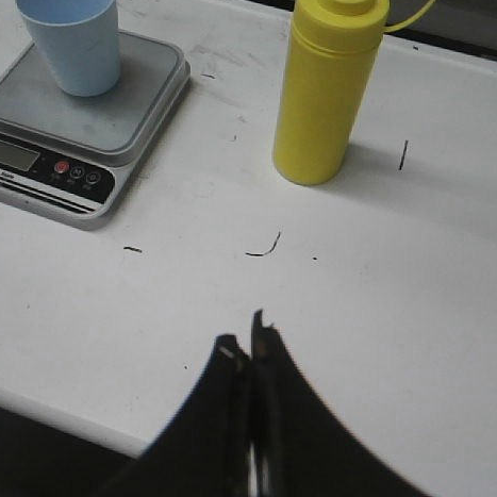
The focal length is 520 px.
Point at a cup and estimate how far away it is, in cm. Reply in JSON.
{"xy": [71, 34], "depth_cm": 38.9}
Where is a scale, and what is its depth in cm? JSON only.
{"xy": [71, 114], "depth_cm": 44.9}
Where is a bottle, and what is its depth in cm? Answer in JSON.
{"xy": [324, 85], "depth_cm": 36.5}
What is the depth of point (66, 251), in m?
0.419
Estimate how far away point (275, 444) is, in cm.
7.2
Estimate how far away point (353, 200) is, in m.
0.461
